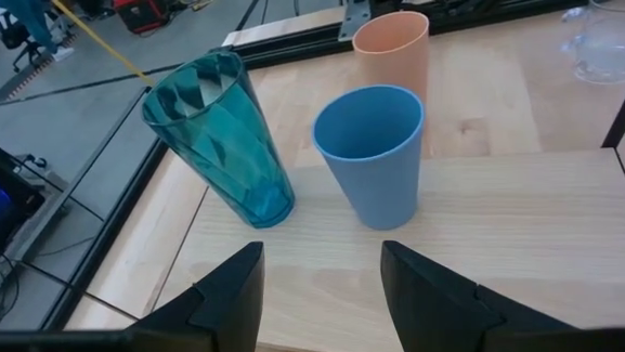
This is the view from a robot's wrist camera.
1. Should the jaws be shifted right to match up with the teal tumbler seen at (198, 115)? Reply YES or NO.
NO
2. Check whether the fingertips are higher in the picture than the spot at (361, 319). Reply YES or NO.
YES
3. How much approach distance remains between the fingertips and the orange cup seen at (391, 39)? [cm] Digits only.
33.4
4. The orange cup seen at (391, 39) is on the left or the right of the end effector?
right
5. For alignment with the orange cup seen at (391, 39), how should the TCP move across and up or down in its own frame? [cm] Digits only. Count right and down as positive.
10.1, -9.0
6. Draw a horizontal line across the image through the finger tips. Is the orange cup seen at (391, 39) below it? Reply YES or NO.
NO
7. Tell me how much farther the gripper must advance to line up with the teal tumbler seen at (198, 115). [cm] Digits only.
15.2
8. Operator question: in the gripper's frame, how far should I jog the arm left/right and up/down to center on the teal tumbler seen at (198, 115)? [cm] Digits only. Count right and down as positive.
-7.5, -2.7
